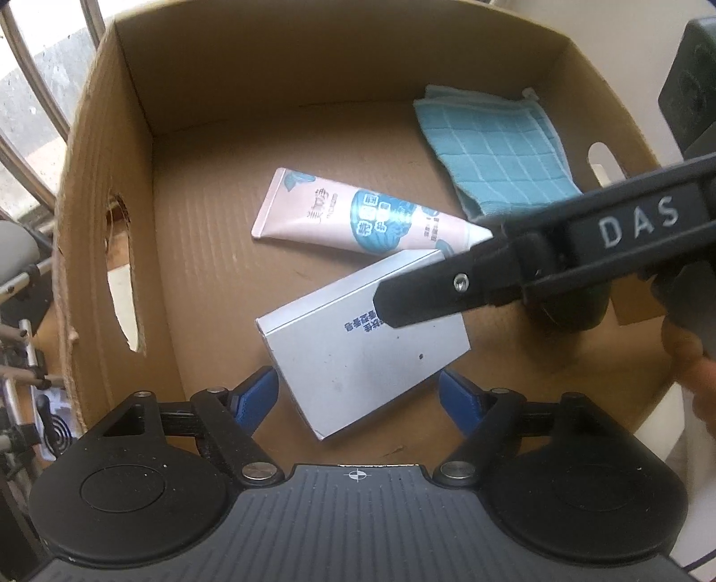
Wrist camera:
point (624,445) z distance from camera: 0.056 m
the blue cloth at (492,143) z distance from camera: 0.276 m
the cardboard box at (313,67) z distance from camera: 0.206 m
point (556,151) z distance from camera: 0.285 m
